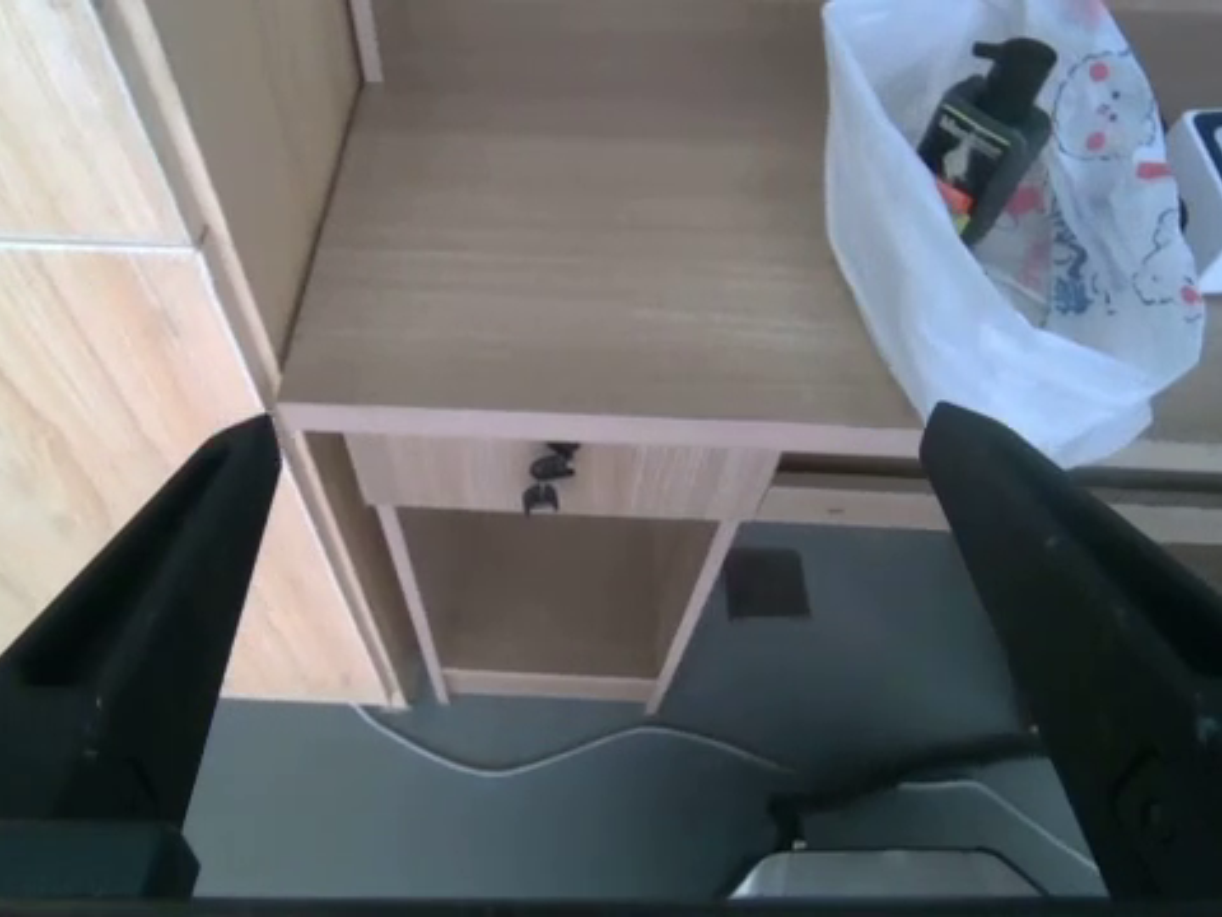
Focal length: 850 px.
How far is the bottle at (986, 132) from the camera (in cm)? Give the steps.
Real span ≈ 6.3 cm
Edges: (941, 105), (1033, 160)
Span in pixels = √((1033 − 941)² + (160 − 105)²) = 107 px
Depth = focal length × real span ÷ span in pixels = 850 × 6.3 ÷ 107 = 50.0 cm
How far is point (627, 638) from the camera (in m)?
1.041
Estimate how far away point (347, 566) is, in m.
0.734
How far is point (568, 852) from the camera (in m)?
1.018
